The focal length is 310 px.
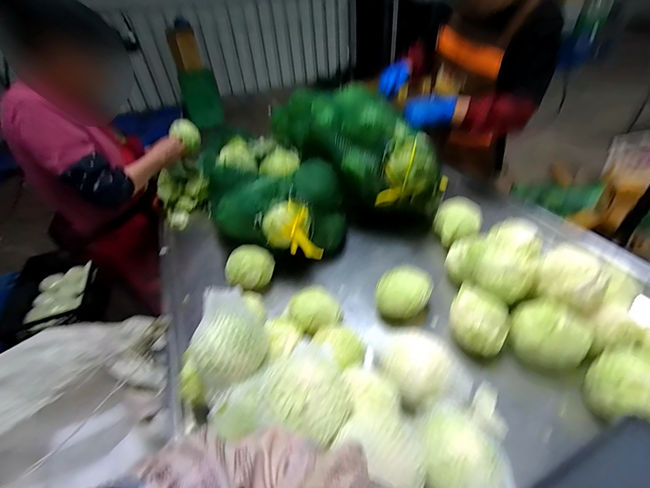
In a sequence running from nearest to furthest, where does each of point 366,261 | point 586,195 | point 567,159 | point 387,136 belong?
point 387,136, point 366,261, point 586,195, point 567,159

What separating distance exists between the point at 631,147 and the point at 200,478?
113.54 inches

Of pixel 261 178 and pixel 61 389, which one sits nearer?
pixel 61 389

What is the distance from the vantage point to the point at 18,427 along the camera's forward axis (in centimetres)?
52.3

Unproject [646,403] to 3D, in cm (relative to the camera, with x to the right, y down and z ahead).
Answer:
(49.7, 24.8, 47.5)

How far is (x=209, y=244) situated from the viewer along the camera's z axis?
0.993 m

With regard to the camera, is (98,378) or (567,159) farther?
(567,159)

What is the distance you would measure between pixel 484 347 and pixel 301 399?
38.1 centimetres

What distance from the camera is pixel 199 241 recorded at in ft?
3.291

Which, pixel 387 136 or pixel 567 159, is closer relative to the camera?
pixel 387 136

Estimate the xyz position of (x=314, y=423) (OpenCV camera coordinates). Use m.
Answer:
(-0.014, 0.240, 0.411)

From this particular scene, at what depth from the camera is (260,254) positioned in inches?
30.38

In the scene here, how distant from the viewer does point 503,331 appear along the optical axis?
59.8 centimetres

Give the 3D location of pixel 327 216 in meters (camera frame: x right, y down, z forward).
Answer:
(0.008, -0.073, 0.818)

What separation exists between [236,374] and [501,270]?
52.4 cm

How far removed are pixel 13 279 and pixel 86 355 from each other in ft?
4.953

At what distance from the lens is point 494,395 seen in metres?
0.573

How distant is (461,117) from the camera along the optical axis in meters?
0.900

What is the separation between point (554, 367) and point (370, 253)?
48.7 centimetres

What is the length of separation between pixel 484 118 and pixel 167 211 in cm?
102.9

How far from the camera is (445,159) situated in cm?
115.9

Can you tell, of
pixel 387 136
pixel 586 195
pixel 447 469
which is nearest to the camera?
pixel 447 469

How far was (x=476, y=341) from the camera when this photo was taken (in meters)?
0.594
